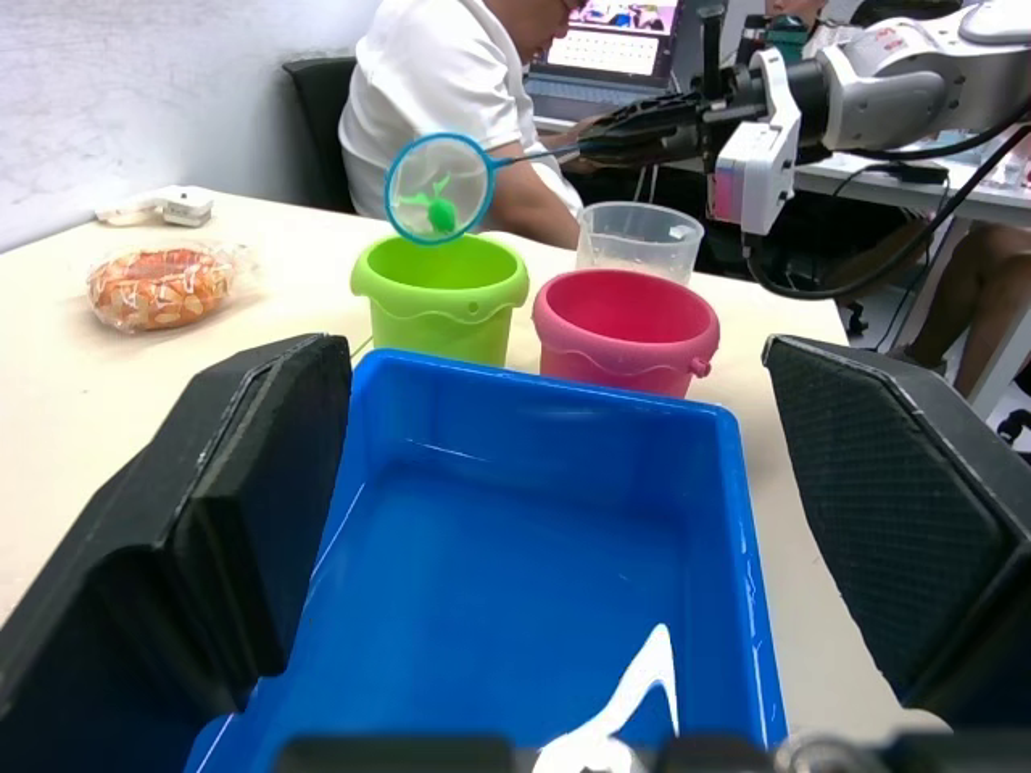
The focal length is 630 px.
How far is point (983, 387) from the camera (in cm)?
110.8
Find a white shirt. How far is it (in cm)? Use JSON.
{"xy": [438, 68], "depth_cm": 81.2}
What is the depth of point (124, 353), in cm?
44.6
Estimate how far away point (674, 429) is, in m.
0.296
